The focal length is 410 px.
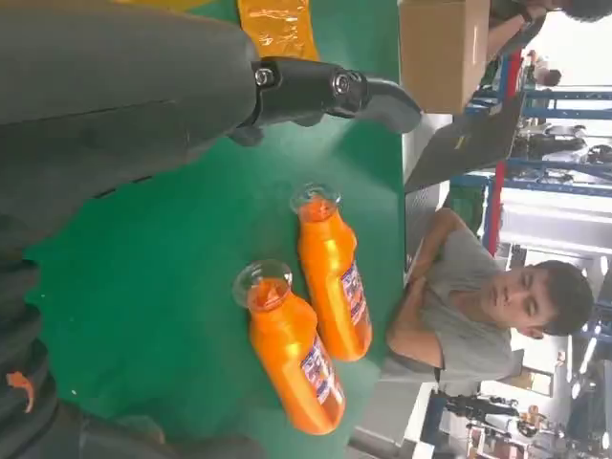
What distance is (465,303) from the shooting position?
97.9 cm

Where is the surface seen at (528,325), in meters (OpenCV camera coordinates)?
(0.493, 0.214, 0.878)

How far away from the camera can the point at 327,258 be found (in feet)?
1.658

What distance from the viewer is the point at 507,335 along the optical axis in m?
0.952

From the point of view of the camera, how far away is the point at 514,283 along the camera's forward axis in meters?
0.878

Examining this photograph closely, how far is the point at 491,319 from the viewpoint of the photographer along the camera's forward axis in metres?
0.933

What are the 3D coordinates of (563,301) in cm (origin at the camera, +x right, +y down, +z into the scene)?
(54.1, 15.2, 82.6)

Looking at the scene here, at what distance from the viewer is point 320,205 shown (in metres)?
0.492

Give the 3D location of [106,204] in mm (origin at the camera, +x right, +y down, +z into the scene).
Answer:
(-139, -18, 291)

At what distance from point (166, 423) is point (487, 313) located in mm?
782

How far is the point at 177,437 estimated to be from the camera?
0.379m

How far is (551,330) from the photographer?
86.7 centimetres

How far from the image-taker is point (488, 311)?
918 millimetres

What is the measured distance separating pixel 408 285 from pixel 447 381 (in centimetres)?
25.6
